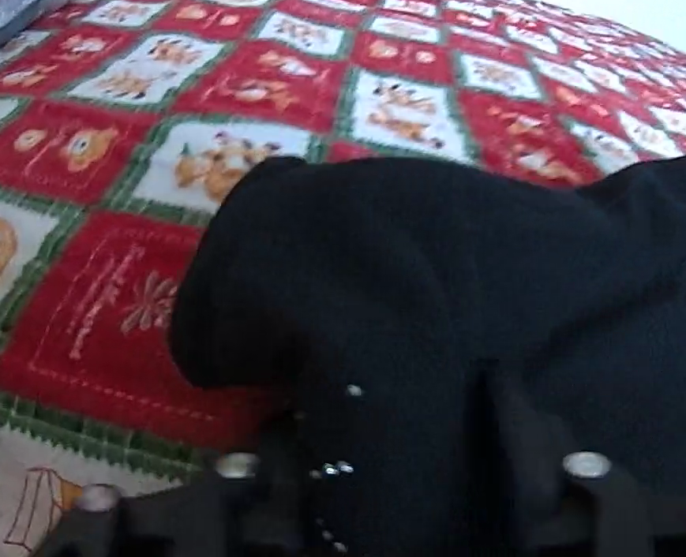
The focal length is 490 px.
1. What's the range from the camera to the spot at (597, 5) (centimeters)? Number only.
183.0
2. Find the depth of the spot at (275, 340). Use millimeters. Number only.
103
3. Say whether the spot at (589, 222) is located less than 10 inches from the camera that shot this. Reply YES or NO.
YES
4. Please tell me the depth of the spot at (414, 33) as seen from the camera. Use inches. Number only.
18.8
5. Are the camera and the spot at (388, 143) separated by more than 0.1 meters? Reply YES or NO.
YES
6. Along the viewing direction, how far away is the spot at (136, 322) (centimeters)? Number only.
15.2
